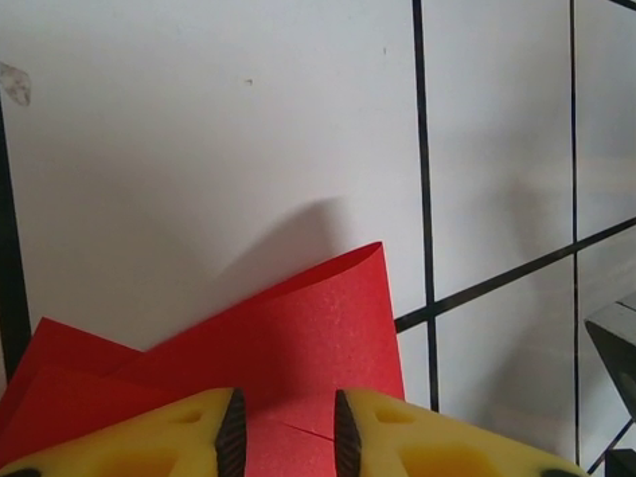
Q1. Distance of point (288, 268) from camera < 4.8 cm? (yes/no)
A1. No.

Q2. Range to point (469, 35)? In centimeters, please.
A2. 15.0

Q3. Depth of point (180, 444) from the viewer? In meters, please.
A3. 0.070

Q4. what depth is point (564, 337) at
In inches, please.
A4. 8.3

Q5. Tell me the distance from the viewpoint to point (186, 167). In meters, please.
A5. 0.088

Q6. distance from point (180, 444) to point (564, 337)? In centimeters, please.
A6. 17.9

